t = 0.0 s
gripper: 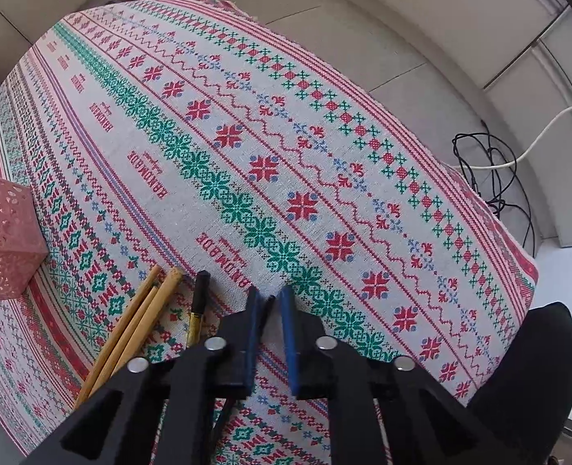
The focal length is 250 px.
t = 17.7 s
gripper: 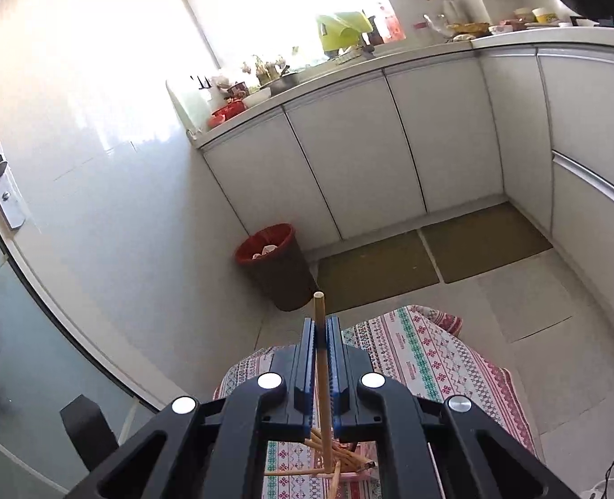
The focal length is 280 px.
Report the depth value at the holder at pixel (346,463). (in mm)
approximately 283mm

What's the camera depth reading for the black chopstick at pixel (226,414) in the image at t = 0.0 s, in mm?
approximately 116mm

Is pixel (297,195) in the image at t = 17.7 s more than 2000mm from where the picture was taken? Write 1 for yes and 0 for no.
0

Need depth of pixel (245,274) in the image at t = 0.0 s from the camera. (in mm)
approximately 126mm

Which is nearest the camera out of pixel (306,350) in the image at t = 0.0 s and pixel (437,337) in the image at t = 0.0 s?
pixel (306,350) in the image at t = 0.0 s

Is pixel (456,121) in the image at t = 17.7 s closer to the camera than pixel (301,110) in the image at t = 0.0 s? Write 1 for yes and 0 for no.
0

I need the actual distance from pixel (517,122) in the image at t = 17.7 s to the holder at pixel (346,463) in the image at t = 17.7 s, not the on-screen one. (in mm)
approximately 1076mm

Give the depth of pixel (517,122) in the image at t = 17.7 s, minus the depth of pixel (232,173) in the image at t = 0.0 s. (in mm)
550mm

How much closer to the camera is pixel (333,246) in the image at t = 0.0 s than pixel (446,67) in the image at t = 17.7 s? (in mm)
637mm

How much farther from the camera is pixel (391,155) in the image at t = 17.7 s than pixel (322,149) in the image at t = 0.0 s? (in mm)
869mm

